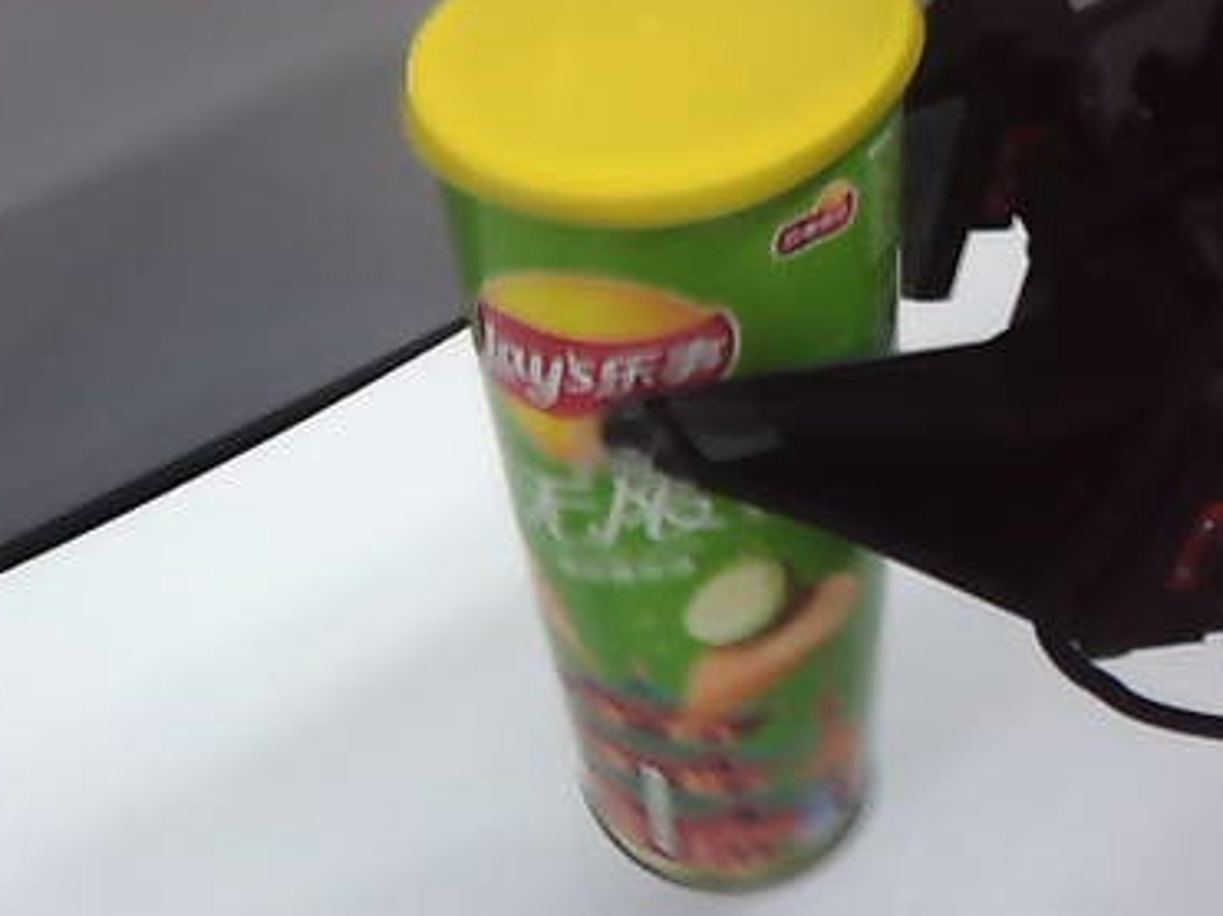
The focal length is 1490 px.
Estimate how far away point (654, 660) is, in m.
0.293
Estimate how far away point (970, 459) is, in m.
0.229
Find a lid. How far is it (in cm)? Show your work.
Pixel: (660, 64)
Edge pixels: (411, 123), (919, 10)
Span in pixels = sqrt((919 - 411)^2 + (123 - 10)^2) = 520 px
Real span ≈ 7.8 cm
Distance = focal length * real span / span in pixels = 1490 * 7.8 / 520 = 22.4 cm
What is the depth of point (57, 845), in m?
0.430
